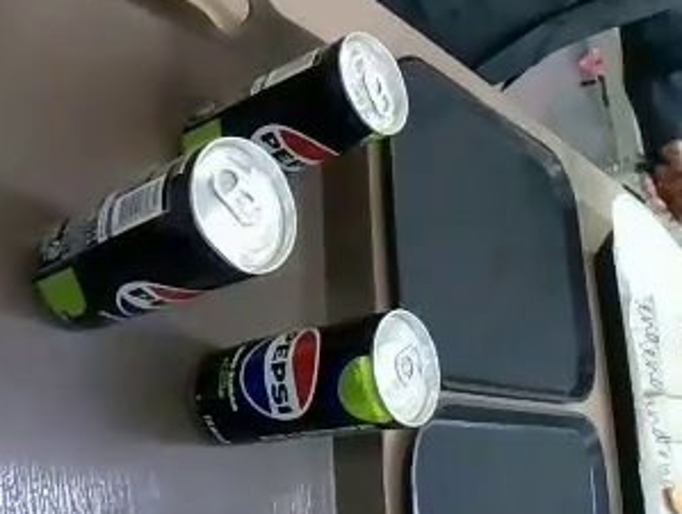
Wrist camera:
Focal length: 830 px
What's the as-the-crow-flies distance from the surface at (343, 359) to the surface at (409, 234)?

268 mm

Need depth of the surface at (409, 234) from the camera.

601 mm

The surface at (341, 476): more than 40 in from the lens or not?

no

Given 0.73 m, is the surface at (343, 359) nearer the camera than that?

yes

